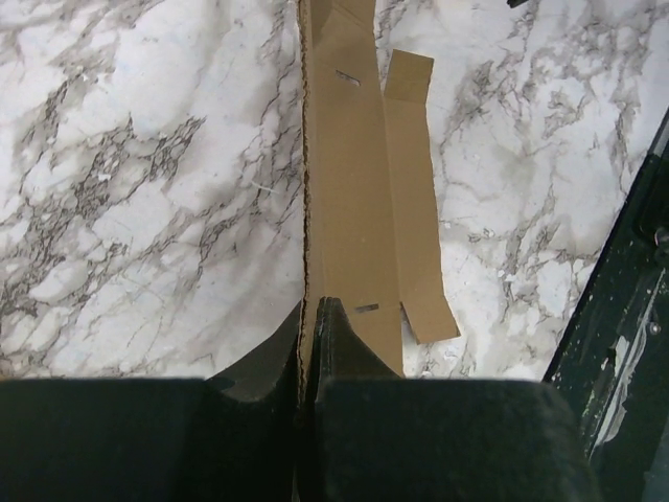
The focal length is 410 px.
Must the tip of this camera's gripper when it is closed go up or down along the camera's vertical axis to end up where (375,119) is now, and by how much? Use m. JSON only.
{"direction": "up", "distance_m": 0.124}

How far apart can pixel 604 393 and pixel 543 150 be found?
24.7 centimetres

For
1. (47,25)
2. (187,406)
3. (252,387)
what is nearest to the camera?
(187,406)

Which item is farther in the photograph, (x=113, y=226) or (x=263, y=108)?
(x=263, y=108)

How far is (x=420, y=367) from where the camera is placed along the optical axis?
342 millimetres

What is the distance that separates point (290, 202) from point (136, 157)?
0.412ft

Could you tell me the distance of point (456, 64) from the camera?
1.387 ft

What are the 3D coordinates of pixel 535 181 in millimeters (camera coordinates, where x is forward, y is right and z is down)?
(415, 201, -76)

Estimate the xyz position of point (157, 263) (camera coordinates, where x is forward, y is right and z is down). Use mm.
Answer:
(309, -137, 5)

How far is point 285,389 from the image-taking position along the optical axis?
7.2 cm

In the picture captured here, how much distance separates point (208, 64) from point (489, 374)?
14.37 inches

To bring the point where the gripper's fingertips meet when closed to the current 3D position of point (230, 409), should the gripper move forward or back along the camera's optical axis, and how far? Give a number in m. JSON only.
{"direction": "back", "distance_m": 0.108}

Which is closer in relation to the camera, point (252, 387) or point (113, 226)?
point (252, 387)

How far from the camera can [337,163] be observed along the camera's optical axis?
283mm

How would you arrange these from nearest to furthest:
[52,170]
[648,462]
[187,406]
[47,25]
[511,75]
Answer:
[187,406] → [52,170] → [47,25] → [648,462] → [511,75]

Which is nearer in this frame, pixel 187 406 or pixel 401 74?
pixel 187 406

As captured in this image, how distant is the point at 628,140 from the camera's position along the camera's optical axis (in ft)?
1.514

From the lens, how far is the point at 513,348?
368 mm

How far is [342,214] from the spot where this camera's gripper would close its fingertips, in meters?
0.146

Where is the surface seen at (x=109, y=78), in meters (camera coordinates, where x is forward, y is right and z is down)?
(0.330, -0.186, -0.144)

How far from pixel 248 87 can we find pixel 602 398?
1.417 feet

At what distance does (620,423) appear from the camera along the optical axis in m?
0.376

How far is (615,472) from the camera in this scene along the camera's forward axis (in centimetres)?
36.4

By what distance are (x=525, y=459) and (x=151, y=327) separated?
0.310 metres

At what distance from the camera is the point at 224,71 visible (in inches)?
14.02

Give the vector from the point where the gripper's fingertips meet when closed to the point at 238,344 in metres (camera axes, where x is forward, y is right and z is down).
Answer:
(0.161, -0.068, 0.048)

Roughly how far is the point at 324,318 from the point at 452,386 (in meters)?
0.087
